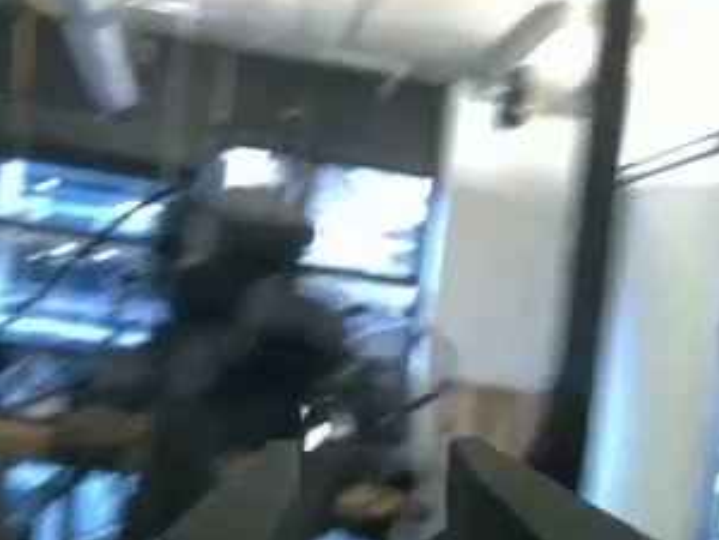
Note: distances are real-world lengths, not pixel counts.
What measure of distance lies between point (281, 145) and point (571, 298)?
417.4cm

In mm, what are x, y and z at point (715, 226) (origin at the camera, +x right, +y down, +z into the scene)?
(1979, -231, 4499)

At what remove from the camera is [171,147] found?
463.4cm

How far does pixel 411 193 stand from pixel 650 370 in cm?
175.6

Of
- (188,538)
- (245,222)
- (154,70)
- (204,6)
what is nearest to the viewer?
(188,538)

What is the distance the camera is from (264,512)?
0.258ft

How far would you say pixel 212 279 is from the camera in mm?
416

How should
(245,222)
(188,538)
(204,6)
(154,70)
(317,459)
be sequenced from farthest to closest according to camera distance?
(154,70) → (204,6) → (245,222) → (317,459) → (188,538)

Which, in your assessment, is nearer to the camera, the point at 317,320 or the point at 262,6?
the point at 317,320

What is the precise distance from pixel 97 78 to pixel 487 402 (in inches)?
118.12

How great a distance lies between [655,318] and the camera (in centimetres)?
442.1

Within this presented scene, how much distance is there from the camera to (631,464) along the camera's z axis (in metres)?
4.368

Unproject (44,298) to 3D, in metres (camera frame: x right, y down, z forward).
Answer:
(-1.793, 0.164, 4.291)

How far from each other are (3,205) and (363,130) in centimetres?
218.3

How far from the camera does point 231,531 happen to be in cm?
7.3

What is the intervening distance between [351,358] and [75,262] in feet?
13.987

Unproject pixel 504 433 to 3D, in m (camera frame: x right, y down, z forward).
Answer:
(0.892, 1.021, 4.840)

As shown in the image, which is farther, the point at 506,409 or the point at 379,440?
the point at 506,409

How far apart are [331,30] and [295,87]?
458 mm

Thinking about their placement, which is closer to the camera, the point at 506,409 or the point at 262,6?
the point at 262,6

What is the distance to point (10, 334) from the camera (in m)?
4.190

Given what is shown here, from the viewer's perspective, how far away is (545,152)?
505.4 centimetres

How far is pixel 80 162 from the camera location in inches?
178.17
